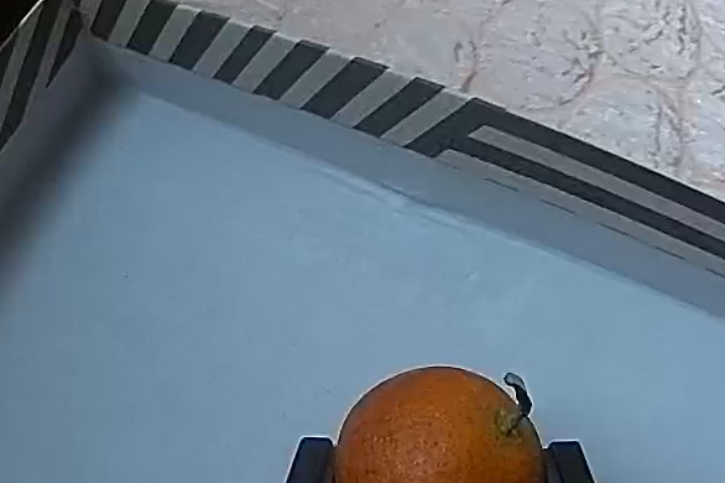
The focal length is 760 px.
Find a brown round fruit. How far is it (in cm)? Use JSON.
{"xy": [434, 451], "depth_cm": 10.2}
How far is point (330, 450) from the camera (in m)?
0.115
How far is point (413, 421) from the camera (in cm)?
10.4
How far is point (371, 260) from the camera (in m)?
0.165
